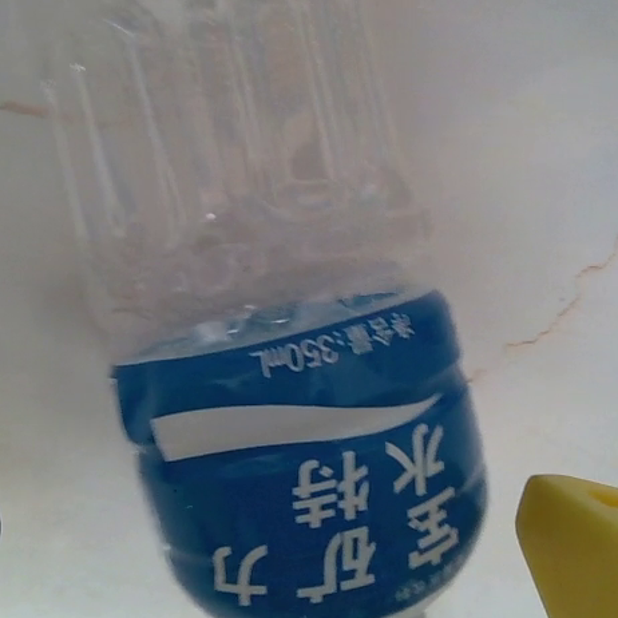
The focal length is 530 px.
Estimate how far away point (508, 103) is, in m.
0.158
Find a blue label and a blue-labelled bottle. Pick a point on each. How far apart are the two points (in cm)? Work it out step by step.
Blue label: pixel (313, 462), depth ≈ 7.6 cm
Blue-labelled bottle: pixel (297, 415), depth ≈ 7.6 cm
Gap across the image ≈ 0.7 cm
Depth gap = 7.6 − 7.6 = 0.0 cm
Straight-line distance = √(gap across the image² + depth gap²) = √(0.7² + 0.0²) = 0.7 cm
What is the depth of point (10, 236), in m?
0.123
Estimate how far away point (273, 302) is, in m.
0.140
